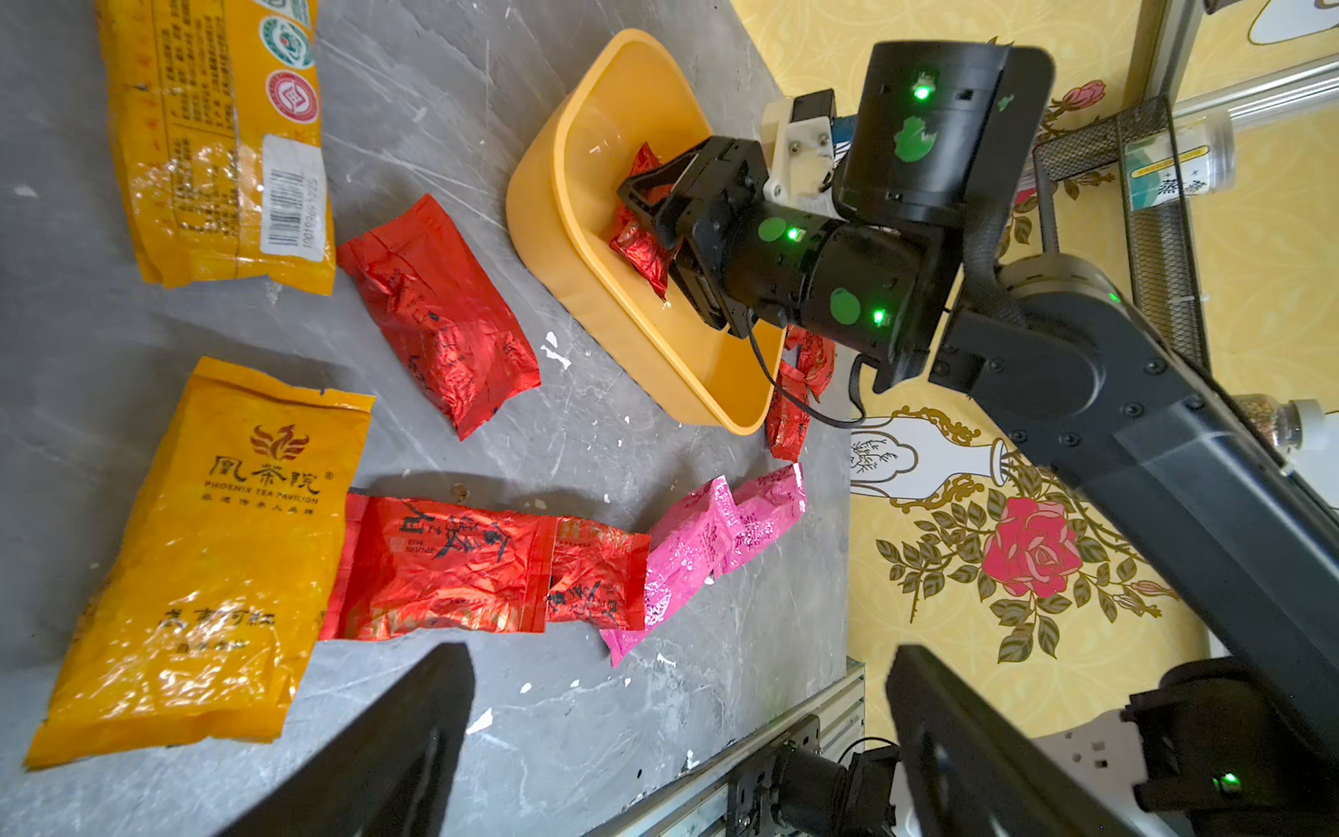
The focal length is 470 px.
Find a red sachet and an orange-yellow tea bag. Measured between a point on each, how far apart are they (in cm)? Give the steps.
Red sachet: pixel (448, 323), depth ≈ 21.0 cm
Orange-yellow tea bag: pixel (197, 629), depth ≈ 13.9 cm
Difference in the image plane ≈ 10.5 cm
Depth difference = 21.0 - 13.9 = 7.1 cm
Distance = √(difference in the image plane² + depth difference²) = √(10.5² + 7.1²) = 12.7 cm
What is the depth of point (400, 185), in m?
0.228
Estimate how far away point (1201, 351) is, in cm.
53.2
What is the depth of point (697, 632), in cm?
39.9
